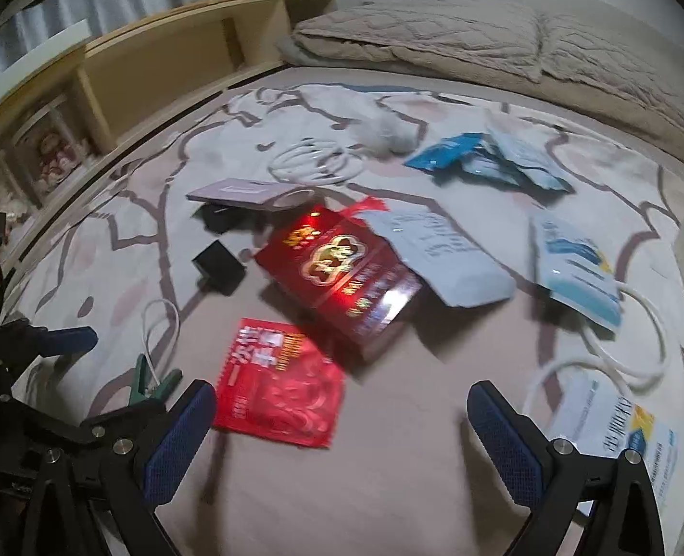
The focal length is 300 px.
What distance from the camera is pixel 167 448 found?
64 mm

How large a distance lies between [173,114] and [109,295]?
0.616 meters

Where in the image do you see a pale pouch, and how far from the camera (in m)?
(442, 256), 0.144 m

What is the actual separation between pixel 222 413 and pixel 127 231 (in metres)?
0.247

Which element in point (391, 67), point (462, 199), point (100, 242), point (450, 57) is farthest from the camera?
point (391, 67)

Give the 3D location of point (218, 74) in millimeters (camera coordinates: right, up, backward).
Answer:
(-456, 769, -849)

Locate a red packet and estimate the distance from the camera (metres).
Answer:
(279, 385), 0.132 metres

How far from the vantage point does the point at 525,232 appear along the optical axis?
188 mm

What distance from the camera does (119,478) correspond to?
45mm

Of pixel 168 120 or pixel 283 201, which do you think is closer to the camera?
pixel 283 201

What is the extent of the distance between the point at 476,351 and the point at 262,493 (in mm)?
121

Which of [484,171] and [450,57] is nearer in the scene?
[484,171]

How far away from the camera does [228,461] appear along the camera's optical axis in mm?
112

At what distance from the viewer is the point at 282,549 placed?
0.082m

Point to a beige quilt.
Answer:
(486,34)

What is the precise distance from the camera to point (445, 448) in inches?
4.16

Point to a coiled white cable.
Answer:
[317, 164]

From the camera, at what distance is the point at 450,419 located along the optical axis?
11.4 cm

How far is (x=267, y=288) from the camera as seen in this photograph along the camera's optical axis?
0.184 m

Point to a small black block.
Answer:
(219,265)

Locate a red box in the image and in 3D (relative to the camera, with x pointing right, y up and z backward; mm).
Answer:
[346,280], at (2, -1, -145)

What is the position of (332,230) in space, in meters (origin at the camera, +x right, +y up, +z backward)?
(-0.005, 0.027, -0.168)

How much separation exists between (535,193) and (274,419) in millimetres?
264
